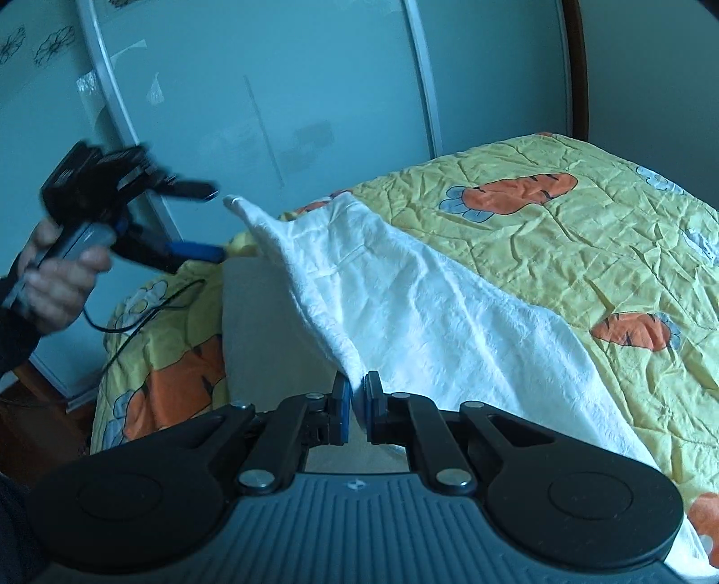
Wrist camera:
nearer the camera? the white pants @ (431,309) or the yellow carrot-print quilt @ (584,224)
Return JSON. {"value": "white pants"}
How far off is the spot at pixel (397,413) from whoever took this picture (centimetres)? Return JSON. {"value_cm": 9.7}
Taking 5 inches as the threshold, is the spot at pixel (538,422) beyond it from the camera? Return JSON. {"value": true}
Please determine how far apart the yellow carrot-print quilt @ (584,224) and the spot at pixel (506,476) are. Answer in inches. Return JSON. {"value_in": 15.0}
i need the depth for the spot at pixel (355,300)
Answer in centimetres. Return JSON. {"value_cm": 29.0}
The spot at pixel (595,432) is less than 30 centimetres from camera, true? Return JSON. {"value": true}
